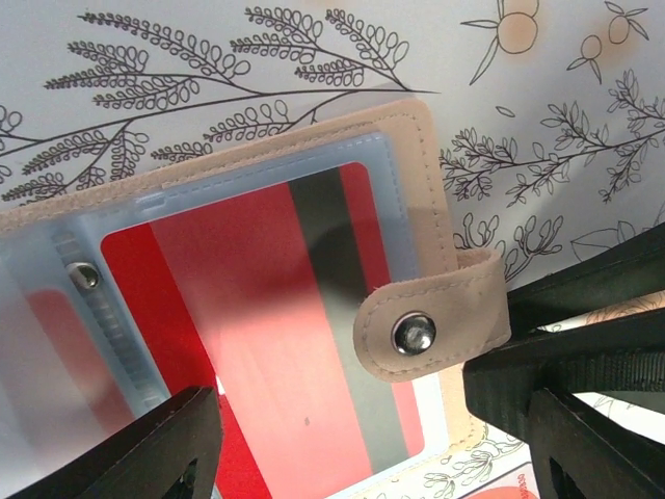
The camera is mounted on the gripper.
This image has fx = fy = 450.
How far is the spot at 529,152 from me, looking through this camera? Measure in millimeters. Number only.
112
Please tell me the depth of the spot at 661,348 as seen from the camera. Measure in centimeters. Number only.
7.6
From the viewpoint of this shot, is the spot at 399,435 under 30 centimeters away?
Yes.
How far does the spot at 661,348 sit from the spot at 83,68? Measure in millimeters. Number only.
116
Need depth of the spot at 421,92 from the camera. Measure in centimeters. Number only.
10.1
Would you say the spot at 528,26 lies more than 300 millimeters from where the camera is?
No.
